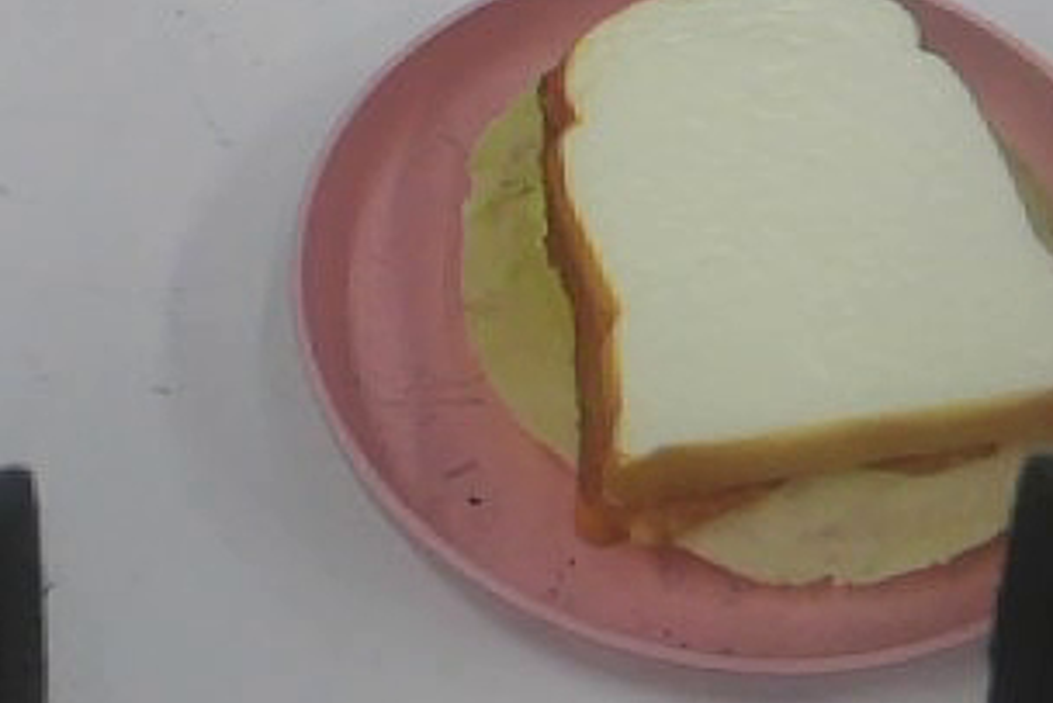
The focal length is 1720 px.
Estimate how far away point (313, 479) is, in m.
0.398
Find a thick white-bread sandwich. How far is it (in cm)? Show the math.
Pixel: (815, 289)
Opposite edges: (566, 283), (1017, 188)
Span in the image = √((1017 - 566)² + (283 - 188)²) = 461 px
Actual span ≈ 10.2 cm
Depth = focal length × actual span / span in the image = 1720 × 10.2 / 461 = 38.1 cm
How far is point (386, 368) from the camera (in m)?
0.409
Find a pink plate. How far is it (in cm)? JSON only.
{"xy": [462, 479], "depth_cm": 38.9}
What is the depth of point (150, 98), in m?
0.483
